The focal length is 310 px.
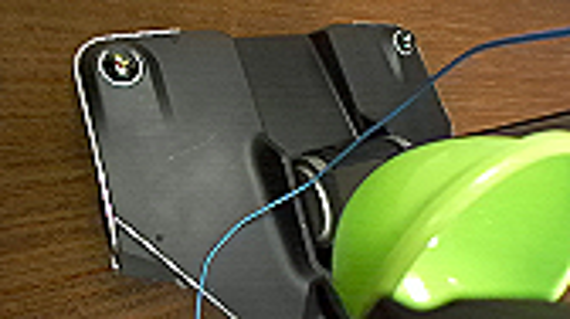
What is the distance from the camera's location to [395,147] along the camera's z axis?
18.26 inches

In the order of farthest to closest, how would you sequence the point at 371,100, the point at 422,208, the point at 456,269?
the point at 371,100, the point at 456,269, the point at 422,208

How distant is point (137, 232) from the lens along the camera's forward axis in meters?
0.380

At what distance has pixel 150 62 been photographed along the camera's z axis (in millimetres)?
441

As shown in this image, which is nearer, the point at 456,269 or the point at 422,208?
the point at 422,208

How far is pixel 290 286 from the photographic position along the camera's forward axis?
423mm

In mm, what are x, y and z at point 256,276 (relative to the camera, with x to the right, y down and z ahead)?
(-39, 156, 411)

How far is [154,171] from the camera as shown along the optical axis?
0.407 meters

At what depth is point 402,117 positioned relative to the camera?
604mm

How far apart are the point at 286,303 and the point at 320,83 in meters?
0.392

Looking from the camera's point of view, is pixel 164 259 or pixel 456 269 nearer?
pixel 456 269

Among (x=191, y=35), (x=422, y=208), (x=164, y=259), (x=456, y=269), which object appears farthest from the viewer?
(x=191, y=35)

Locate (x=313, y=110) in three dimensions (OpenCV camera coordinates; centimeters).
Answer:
(5.3, -9.1, 56.6)

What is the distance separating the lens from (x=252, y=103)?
1.588 ft

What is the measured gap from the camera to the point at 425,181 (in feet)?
0.382

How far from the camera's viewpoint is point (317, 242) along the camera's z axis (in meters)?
0.407

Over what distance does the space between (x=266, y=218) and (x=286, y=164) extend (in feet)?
0.269

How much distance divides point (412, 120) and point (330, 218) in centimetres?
34.3

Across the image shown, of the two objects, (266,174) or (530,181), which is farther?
(266,174)

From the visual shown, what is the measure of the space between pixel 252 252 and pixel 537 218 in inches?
13.39

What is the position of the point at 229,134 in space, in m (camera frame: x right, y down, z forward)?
(-0.083, -0.038, 0.456)

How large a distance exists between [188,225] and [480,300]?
1.241ft

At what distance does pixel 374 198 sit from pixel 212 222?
32.0 cm
